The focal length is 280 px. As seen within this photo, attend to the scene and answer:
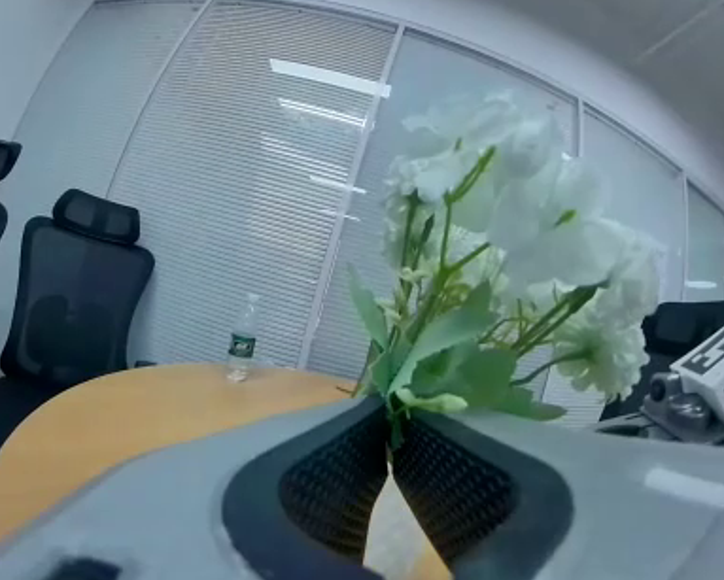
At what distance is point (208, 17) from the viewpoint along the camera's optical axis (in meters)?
1.08

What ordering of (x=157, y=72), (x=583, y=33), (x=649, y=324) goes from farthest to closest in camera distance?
(x=583, y=33)
(x=157, y=72)
(x=649, y=324)

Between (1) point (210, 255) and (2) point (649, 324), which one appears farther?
(1) point (210, 255)

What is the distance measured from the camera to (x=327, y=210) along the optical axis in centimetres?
113.1

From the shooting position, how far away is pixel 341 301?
1126mm

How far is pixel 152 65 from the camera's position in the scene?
1066 mm

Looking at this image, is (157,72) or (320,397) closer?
(320,397)

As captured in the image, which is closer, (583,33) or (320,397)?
(320,397)

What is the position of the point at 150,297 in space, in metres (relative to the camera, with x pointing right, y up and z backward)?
(-0.909, -0.050, -1.097)

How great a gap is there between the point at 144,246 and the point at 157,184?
0.925 feet

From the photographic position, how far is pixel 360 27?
3.710ft

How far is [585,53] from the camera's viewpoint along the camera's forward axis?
120.0 cm

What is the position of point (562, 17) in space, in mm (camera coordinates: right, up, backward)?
(1394, 1911, -1191)

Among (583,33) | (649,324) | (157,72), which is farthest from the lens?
(583,33)

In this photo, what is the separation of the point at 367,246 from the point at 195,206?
0.75 metres

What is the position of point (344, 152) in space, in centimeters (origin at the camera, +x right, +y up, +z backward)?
(-8.0, 58.7, -113.2)

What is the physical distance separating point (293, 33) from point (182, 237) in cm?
115.3

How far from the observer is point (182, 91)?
1.09 m

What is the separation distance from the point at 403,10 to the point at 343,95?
2.345ft

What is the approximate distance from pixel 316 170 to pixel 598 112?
1.74 m

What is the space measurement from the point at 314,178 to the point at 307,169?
5.5 centimetres

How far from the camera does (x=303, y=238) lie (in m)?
1.13

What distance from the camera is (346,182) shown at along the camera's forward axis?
3.715ft
